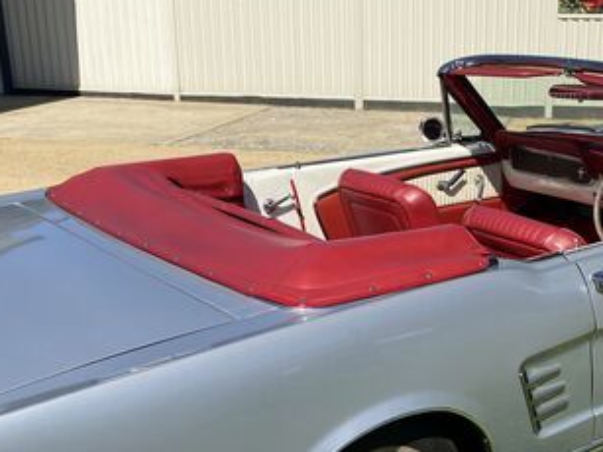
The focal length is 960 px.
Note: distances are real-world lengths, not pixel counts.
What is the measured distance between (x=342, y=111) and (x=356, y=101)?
0.27 m

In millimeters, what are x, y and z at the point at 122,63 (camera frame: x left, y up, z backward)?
(2537, 2321, -14571)

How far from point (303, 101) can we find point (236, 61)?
1104 millimetres

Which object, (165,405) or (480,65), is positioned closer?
(165,405)

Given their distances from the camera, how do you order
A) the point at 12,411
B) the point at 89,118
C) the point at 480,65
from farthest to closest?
the point at 89,118 → the point at 480,65 → the point at 12,411

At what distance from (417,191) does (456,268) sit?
0.59 meters

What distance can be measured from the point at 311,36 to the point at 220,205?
10956 mm

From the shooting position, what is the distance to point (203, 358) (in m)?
2.10

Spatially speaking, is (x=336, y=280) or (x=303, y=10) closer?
(x=336, y=280)

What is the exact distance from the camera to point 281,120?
41.5 feet

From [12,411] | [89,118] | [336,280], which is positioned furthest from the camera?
[89,118]

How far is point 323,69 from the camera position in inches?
540

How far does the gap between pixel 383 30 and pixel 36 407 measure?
11.9 metres

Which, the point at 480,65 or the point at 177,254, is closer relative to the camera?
the point at 177,254

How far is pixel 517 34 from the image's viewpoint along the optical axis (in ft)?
41.9

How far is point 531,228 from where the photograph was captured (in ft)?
9.76

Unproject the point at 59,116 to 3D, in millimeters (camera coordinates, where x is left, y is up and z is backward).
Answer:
(3044, 1372, -12951)

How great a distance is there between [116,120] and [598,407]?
10535 mm

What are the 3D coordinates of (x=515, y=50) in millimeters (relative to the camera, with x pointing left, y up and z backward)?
(-2931, 2412, -13085)

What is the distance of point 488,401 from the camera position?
8.18 feet

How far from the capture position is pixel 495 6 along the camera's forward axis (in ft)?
42.1

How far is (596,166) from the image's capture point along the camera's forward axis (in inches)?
153

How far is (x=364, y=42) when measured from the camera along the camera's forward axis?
1346 centimetres
